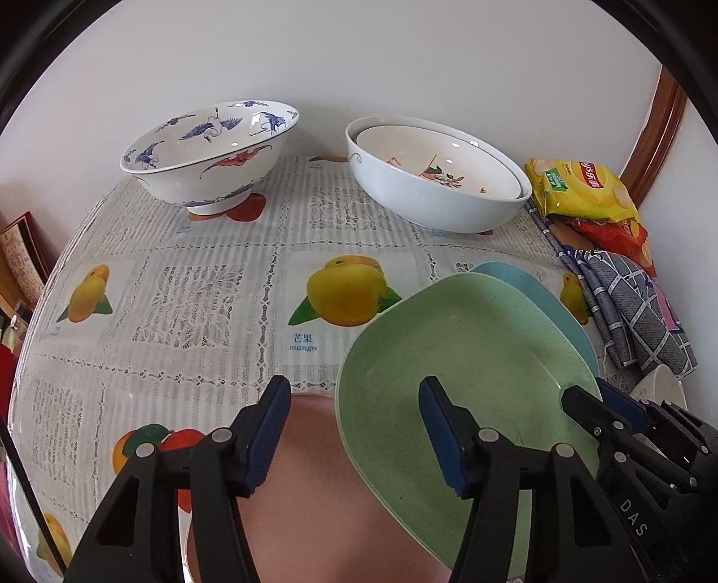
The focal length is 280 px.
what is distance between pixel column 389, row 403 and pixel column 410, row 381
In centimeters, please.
1.6 cm.
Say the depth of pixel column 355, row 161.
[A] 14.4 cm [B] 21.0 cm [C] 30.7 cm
B
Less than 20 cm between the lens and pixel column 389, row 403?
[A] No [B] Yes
B
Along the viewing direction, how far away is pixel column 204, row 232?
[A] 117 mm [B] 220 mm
B
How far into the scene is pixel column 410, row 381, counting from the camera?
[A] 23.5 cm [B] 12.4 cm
B
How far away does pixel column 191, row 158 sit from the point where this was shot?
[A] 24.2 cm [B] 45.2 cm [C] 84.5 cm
A
